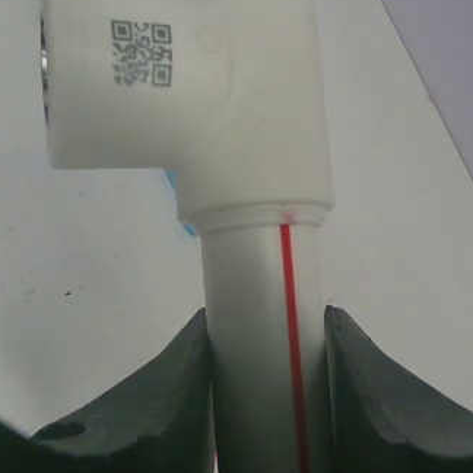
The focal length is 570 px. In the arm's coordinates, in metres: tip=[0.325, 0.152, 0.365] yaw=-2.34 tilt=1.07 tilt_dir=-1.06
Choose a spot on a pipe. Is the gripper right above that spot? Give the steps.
Pipe: pixel (250, 276)
Going straight down, the gripper lands at: (80, 322)
Error right in the image ≈ -0.023 m, after correcting for the viewing angle (in raw pixels, the point is right of the landing spot)
Error up in the image ≈ 0.008 m
Image right, in the arm's axes = (cos(yaw), sin(yaw)) = (cos(-2.34), sin(-2.34)) = (-0.696, -0.718)
Image up, in the arm's axes = (-sin(yaw), cos(yaw)) = (0.718, -0.696)
Move = error right * image right + error up * image up = -0.023 * (-0.696, -0.718) + 0.008 * (0.718, -0.696) = (0.022, 0.011) m
Goal = tip + move = (0.325, 0.152) + (0.022, 0.011) = (0.347, 0.163) m
Distance to move = sqrt(0.022^2 + 0.011^2) = 0.025 m
Lined up (within 0.02 m)? 0.025 >= 0.02, so no
